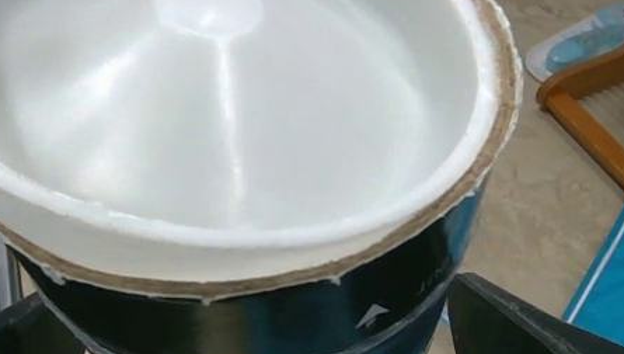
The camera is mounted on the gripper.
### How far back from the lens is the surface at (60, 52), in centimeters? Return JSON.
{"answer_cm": 6.5}

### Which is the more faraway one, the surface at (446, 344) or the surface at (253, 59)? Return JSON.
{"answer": "surface at (446, 344)"}

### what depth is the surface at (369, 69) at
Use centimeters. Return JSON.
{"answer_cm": 7.2}

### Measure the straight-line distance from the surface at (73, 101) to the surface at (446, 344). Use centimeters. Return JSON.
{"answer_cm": 42.9}

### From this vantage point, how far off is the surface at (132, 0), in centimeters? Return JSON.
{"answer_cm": 7.0}

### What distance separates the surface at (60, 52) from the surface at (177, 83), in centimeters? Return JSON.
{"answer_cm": 1.3}

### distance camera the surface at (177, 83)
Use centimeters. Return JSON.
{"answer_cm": 6.5}

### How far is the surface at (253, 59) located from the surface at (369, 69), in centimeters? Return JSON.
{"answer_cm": 1.4}

